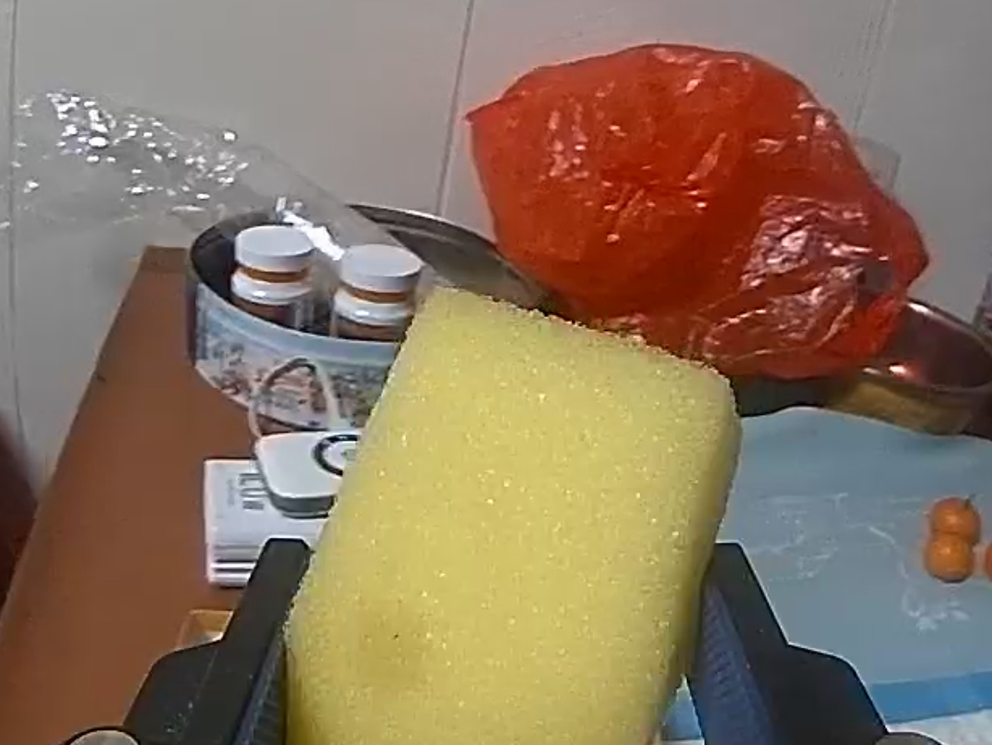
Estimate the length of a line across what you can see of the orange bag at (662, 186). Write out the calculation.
True size: about 38.2 cm
Endpoints: (469, 116), (917, 279)
Size in pixels = sqrt((917 - 469)^2 + (279 - 116)^2) = 477 px
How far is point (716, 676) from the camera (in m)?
0.10
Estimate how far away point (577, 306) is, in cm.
73.1
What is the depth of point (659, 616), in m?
0.10
